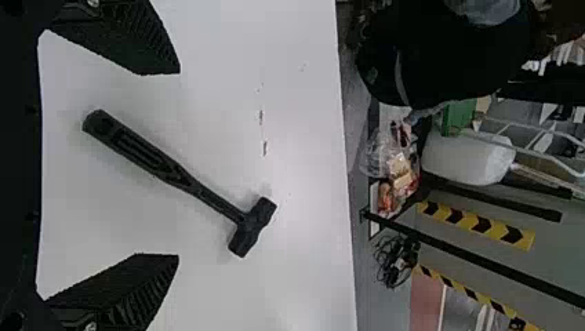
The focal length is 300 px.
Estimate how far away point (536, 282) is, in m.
1.305
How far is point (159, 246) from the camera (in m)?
0.286
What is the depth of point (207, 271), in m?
0.330
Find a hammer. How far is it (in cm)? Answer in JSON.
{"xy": [104, 127], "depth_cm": 22.2}
